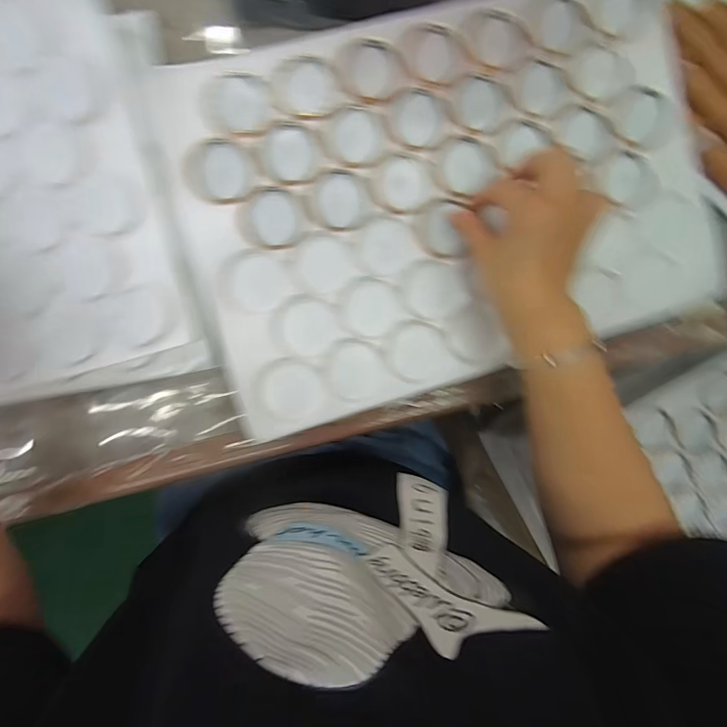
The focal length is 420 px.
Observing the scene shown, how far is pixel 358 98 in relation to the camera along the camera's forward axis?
0.346 metres

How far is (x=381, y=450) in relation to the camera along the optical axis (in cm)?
48.3

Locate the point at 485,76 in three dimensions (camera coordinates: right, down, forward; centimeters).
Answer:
(10.3, -24.8, 36.7)

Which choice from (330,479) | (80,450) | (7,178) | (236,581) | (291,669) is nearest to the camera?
(291,669)

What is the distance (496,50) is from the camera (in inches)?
14.40

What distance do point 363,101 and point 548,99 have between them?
16.5cm

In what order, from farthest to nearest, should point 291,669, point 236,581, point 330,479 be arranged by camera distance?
point 330,479, point 236,581, point 291,669

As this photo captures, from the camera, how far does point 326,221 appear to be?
1.152 feet

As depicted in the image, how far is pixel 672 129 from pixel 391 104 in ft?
0.841

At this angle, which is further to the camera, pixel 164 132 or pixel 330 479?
pixel 330 479

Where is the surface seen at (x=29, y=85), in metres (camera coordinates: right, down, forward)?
(-0.267, -0.222, 0.314)

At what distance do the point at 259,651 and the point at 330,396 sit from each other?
0.192 meters

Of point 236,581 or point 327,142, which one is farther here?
point 327,142

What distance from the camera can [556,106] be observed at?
1.258 ft

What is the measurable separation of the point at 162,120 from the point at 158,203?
0.215 ft

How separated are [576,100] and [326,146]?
0.751ft

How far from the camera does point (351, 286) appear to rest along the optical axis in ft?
1.164

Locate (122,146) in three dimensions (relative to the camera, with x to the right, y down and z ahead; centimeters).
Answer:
(-20.0, -17.9, 33.1)

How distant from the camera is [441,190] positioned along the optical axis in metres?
0.366

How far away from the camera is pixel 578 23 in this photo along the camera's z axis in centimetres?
37.3

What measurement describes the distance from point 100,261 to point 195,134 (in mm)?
130

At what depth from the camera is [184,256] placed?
1.111 feet

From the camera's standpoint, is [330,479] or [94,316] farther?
[330,479]
